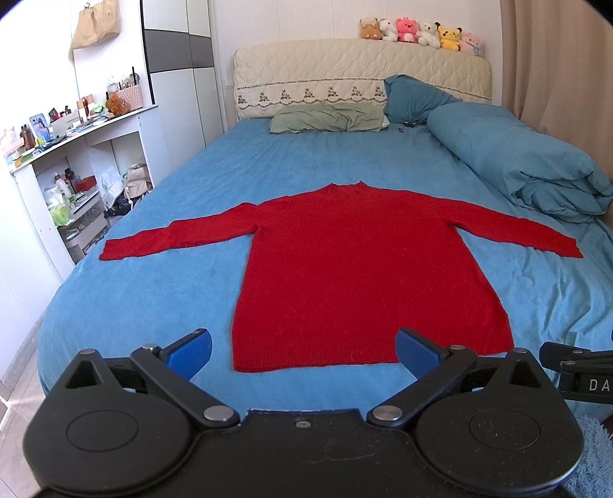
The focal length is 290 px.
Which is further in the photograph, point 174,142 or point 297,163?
point 174,142

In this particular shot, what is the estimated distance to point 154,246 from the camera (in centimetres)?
61.7

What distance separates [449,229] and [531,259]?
8.24 inches

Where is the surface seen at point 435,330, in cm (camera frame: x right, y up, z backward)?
(19.4, -9.6, -38.7)

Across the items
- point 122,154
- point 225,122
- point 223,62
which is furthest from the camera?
point 225,122

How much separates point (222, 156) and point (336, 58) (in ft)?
3.34

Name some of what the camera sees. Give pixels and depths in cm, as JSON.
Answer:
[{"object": "blue bed", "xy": [134, 299], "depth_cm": 47.9}, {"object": "red long-sleeved sweater", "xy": [353, 268], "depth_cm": 51.3}, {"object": "green pillow", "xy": [326, 119], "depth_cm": 135.4}, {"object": "rolled blue duvet", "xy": [517, 161], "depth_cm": 60.3}, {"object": "blue pillow", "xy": [414, 100], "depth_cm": 134.5}]

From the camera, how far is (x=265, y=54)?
4.780 feet

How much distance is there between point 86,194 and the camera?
3.393ft

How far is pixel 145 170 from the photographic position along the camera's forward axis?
1101mm

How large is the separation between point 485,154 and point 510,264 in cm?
44.9

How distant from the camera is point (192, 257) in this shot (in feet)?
1.89

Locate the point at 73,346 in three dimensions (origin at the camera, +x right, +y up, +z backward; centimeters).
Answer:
(-42.4, -14.6, -38.0)

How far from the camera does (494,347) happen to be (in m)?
0.34

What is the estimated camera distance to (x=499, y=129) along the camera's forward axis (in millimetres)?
737

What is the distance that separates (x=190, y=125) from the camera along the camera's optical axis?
139.8 centimetres

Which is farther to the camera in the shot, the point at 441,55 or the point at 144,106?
the point at 441,55

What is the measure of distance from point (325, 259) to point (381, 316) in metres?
0.17
